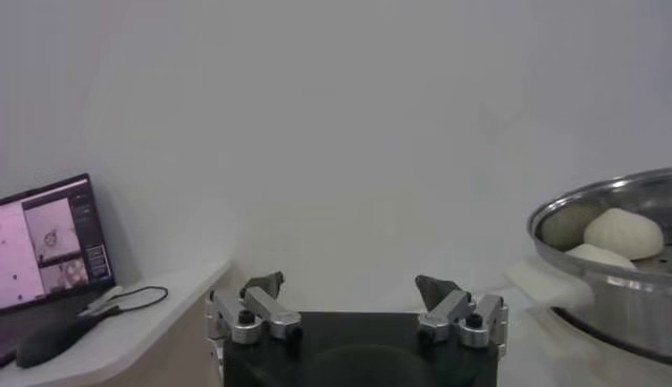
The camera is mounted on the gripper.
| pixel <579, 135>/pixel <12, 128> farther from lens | Pixel <12, 128> |
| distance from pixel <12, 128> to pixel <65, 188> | 193 mm |
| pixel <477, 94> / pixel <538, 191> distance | 216 mm |
